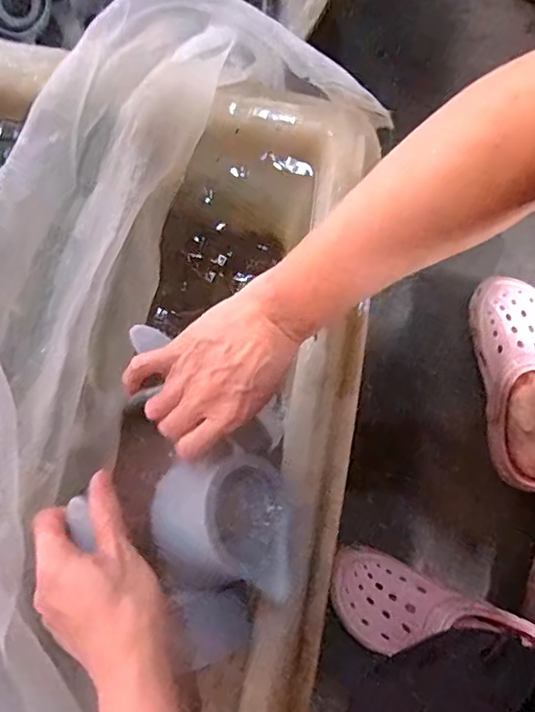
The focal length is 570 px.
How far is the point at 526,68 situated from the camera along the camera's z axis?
0.898 feet

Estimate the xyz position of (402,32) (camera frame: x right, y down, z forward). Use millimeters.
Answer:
(227, -546, 962)

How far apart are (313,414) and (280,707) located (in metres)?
0.23

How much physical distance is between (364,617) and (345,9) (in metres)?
0.93

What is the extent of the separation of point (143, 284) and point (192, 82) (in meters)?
0.18

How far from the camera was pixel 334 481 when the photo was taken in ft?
1.63

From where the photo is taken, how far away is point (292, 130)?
0.54 meters

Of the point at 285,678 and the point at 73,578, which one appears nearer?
the point at 73,578

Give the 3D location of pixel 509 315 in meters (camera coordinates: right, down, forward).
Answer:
(0.291, -0.049, 0.696)

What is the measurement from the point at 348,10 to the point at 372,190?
2.637 ft

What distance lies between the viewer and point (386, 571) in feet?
2.14

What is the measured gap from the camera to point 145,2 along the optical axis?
1.534ft

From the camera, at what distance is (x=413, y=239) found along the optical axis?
333 mm

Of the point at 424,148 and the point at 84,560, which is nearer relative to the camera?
the point at 424,148

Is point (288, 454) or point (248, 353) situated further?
point (288, 454)

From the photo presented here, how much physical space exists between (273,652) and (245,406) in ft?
0.67

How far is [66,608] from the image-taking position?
0.33 meters

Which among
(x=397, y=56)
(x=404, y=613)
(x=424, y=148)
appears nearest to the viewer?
(x=424, y=148)

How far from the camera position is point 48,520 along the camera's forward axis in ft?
1.20

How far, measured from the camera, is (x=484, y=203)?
1.014 ft

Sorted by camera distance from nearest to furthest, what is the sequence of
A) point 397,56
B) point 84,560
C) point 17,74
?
point 84,560 → point 17,74 → point 397,56

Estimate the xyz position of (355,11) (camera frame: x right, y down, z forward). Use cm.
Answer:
(14.8, -57.9, 95.7)

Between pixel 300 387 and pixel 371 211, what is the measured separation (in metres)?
0.20
